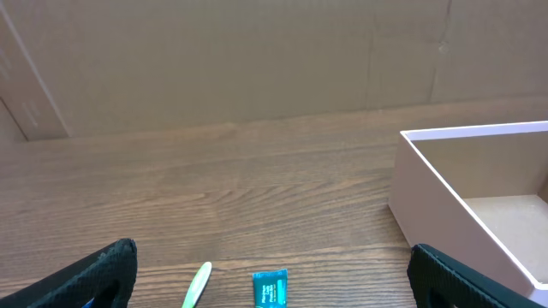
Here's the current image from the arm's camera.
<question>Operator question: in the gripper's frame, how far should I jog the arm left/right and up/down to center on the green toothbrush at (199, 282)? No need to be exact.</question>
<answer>7 centimeters to the left / 16 centimeters down</answer>
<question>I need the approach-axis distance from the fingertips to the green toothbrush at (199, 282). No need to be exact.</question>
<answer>~12 centimeters</answer>
